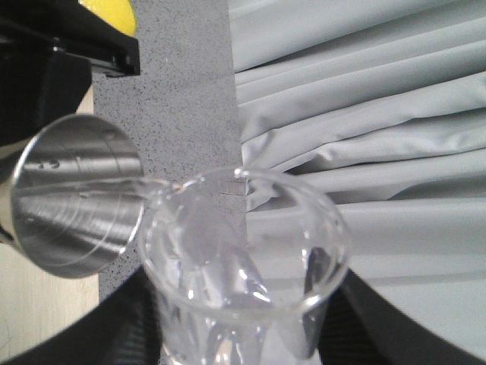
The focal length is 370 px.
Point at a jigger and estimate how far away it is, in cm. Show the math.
Position in the image: (71, 232)
Opposite edges: (71, 115), (71, 277)
Size in pixels = 277 - 115 = 162 px
Real size ~ 4.5 cm
Depth = focal length * real size / size in pixels = 370 * 4.5 / 162 = 10.3 cm
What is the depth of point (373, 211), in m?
0.510
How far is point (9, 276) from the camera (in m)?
0.217
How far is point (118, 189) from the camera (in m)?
0.124
